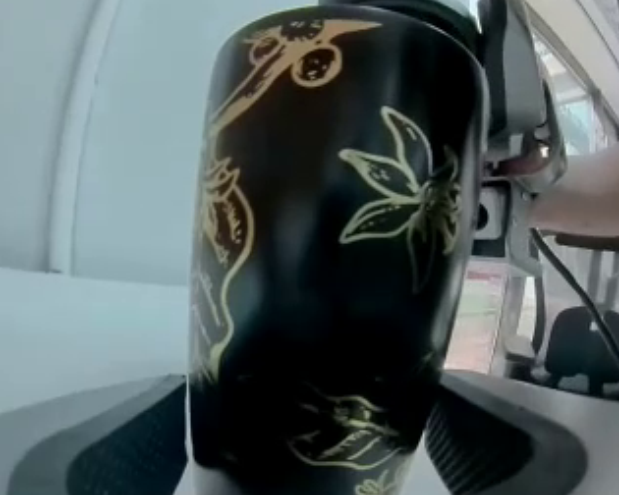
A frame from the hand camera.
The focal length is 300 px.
Need depth of the spot at pixel (266, 154) from the camera. (Unit: cm)
Around 7.1 centimetres.
How far from the bottle located at (325, 268) is the spot at pixel (50, 270) in cm?
Around 60.0 centimetres.
If you stretched a string from the spot at pixel (266, 154) straight to the spot at pixel (370, 83), how long would it be in cm?
Around 3.1 centimetres.
Would you say the bottle located at (325, 268) lies more than 3 centimetres from where the camera is? Yes or no?
Yes.
From where this photo was taken, how far away is the spot at pixel (500, 220) in cm?
Around 16.0 centimetres.
How distant is the spot at pixel (75, 228) from the spot at pixel (164, 83) in cm?
Around 32.4 centimetres.
Distance of the spot at pixel (164, 83) from camera < 110 centimetres? Yes or no?
Yes.
